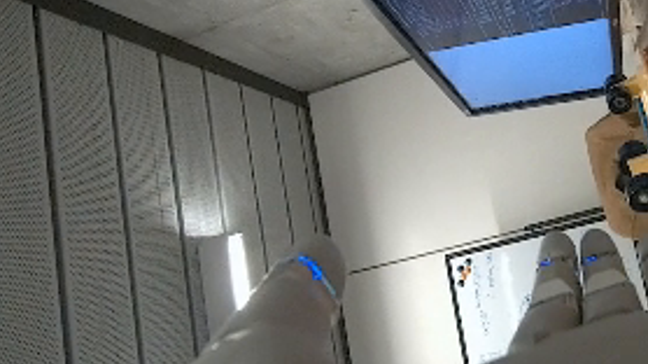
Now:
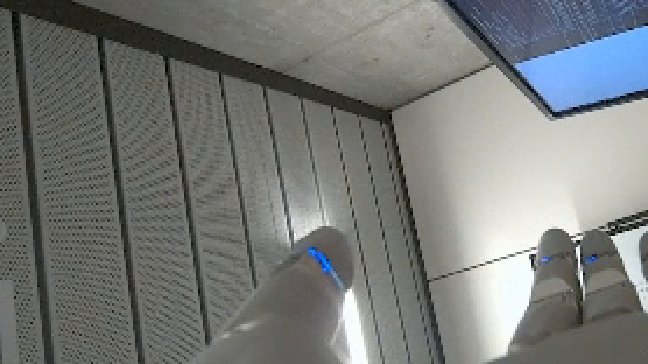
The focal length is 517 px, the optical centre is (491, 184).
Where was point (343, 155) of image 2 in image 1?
[250, 138]
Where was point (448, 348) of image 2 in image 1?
[356, 349]
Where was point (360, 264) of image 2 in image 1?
[262, 258]
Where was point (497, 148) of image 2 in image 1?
[419, 142]
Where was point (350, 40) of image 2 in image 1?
[263, 13]
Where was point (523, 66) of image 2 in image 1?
[437, 56]
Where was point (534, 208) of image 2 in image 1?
[452, 207]
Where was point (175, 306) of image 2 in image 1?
[26, 295]
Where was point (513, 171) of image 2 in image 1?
[434, 168]
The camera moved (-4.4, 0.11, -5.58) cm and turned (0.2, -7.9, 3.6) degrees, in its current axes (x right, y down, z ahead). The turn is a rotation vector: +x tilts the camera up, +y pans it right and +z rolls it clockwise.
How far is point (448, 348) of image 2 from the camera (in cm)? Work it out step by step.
Same point in image 1: (356, 349)
Lens distortion: small, but non-square pixels can throw off triangulation
Depth ≈ 257.2 cm
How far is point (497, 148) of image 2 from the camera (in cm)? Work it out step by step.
Same point in image 1: (419, 142)
Lens distortion: small
With the camera's turn undone = (419, 142) rotated by (-0.2, 7.9, -3.6) degrees = (488, 147)
Parallax in x = 488 - 497 = -9 px, too small to triangulate
Depth ≈ 256.8 cm
